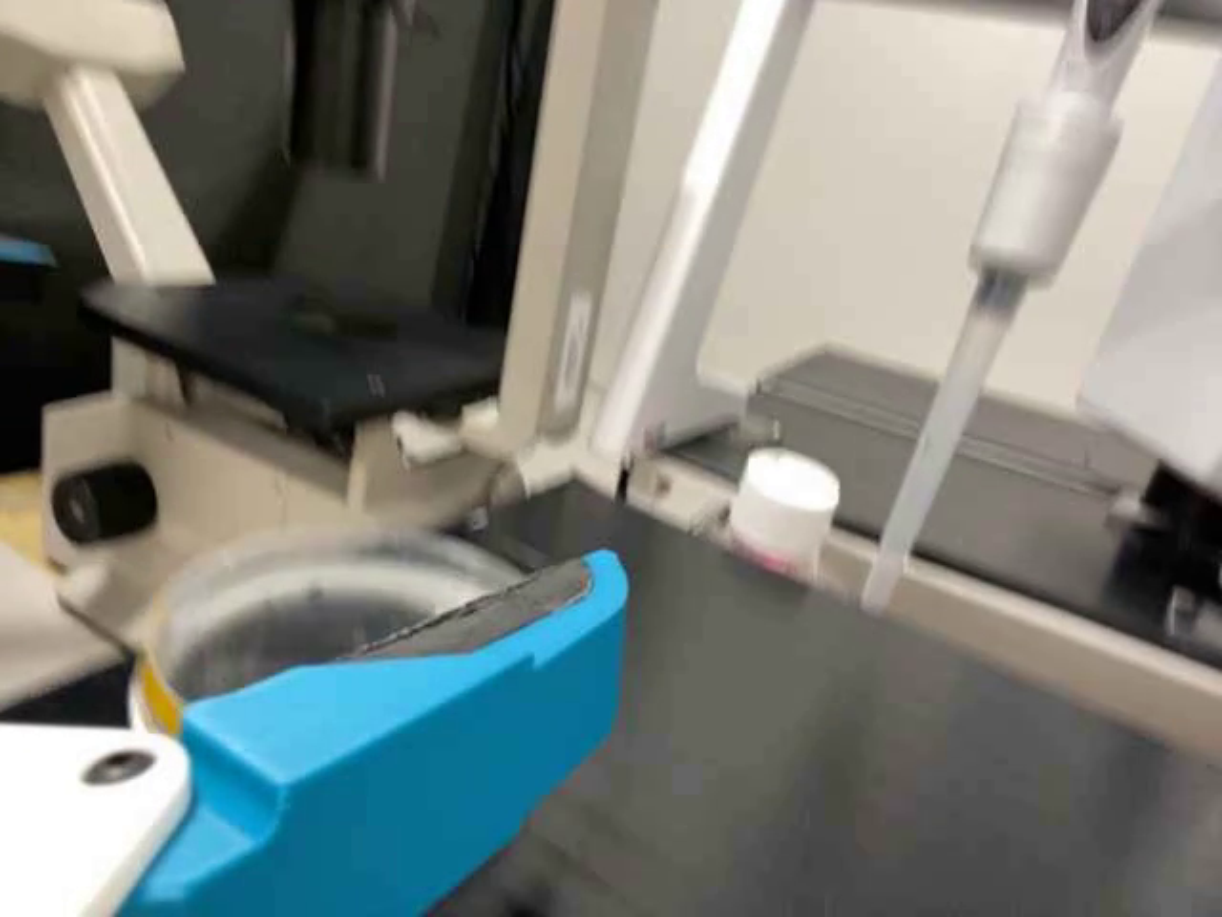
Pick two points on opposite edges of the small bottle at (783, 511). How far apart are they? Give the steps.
Physical span ≈ 4.0 cm
Opposite edges: (734, 496), (829, 525)
Apparent span = √((829 - 734)² + (525 - 496)²) = 99 px
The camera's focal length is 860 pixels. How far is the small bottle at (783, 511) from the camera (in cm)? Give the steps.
Depth = focal length · physical span / apparent span = 860 · 4.0 / 99 = 34.7 cm
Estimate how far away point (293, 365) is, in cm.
40.7
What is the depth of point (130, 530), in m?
0.471
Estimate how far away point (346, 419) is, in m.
0.371
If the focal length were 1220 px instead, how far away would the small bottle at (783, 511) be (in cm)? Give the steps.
Depth = focal length · physical span / apparent span = 1220 · 4.0 / 99 = 49.3 cm
